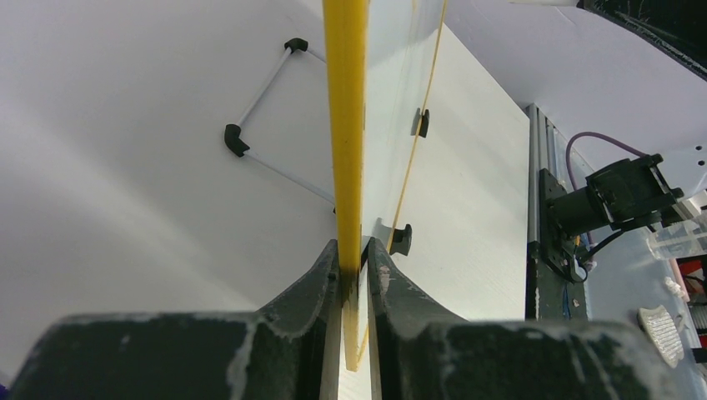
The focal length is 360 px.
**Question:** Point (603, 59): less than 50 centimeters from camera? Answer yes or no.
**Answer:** no

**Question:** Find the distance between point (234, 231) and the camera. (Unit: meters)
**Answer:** 0.240 meters

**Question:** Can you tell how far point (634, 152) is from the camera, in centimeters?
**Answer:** 74.5 centimeters

